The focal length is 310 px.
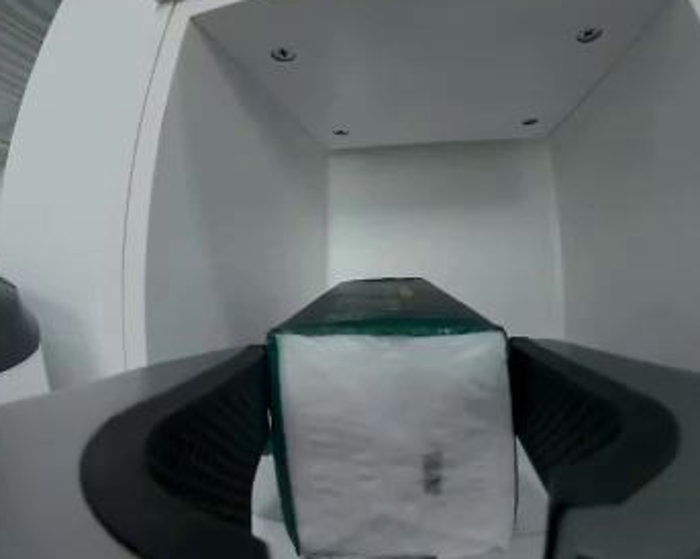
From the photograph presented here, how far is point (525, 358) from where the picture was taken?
7.6 centimetres

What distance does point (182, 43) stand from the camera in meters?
0.12

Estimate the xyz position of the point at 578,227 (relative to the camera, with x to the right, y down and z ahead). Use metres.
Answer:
(0.203, -0.038, 0.228)

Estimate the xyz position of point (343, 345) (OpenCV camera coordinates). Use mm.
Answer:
(-2, 17, 80)

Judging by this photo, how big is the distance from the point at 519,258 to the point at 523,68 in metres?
0.20

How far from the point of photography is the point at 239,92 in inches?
6.55

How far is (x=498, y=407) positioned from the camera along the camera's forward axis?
0.09 m

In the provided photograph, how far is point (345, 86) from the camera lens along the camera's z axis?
0.19 metres

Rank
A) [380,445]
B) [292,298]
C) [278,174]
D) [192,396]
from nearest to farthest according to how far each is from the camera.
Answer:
[192,396], [380,445], [278,174], [292,298]

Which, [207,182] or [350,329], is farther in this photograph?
[207,182]

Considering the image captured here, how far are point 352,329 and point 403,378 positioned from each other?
0.02 metres

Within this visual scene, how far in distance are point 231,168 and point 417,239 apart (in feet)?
0.69

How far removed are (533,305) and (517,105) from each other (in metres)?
0.20

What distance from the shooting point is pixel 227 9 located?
0.367ft

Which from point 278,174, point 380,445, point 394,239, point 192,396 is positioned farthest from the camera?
point 394,239

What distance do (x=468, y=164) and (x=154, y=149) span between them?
0.963 ft

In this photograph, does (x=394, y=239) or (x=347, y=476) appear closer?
(x=347, y=476)

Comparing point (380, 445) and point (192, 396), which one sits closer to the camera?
point (192, 396)

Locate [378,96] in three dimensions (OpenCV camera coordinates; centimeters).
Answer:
(1.9, -13.5, 20.2)

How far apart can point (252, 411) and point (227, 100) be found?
0.534 feet

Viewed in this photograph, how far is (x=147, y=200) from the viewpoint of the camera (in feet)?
0.40

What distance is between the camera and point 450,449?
85 mm

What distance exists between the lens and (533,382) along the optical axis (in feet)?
0.24
